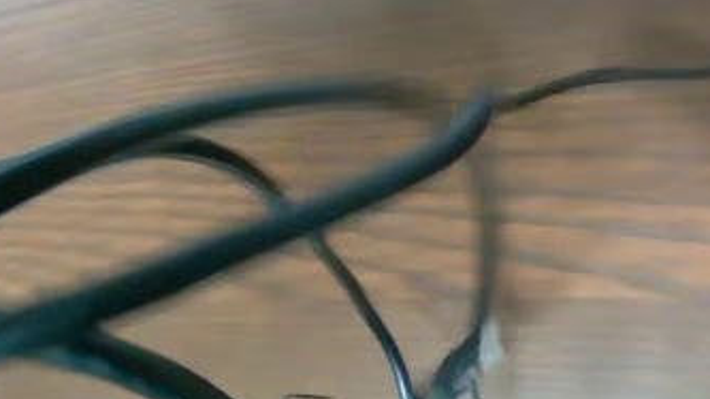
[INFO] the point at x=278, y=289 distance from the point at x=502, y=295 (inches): 4.4
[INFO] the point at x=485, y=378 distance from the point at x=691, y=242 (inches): 3.8
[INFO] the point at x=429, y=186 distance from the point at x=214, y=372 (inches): 5.7
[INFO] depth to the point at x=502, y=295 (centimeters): 28.5
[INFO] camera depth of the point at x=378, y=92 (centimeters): 33.5
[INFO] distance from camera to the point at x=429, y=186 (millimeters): 312
